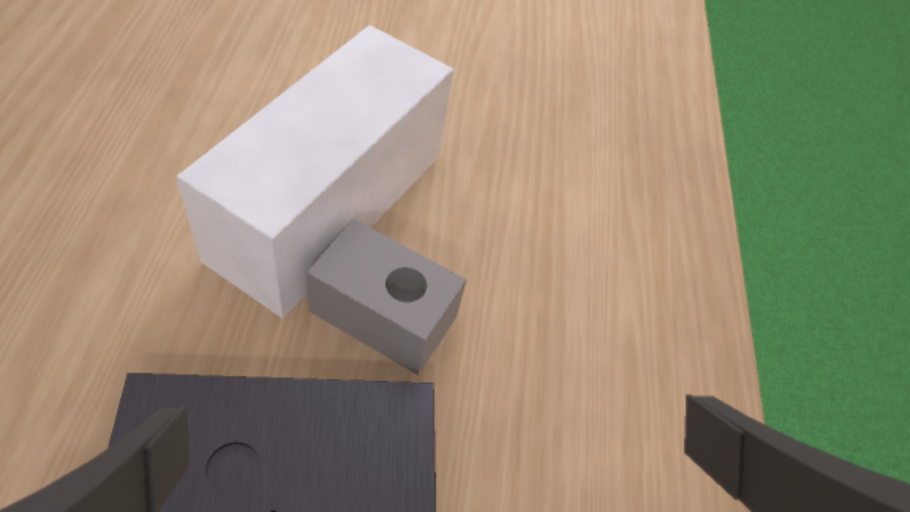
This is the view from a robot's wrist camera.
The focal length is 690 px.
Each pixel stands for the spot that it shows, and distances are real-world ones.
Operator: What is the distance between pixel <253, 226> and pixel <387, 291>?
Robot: 8.6 centimeters
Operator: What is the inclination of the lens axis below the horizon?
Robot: 54°
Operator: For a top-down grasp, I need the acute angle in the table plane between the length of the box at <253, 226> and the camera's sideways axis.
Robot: 57°
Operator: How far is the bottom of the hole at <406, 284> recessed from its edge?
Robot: 1.4 centimeters
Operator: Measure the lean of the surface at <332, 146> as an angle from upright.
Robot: 90°
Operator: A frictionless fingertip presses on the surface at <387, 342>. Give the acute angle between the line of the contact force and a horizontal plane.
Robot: 0°
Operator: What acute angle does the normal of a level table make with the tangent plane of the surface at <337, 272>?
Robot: 90°
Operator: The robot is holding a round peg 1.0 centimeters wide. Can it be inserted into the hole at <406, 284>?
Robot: Yes
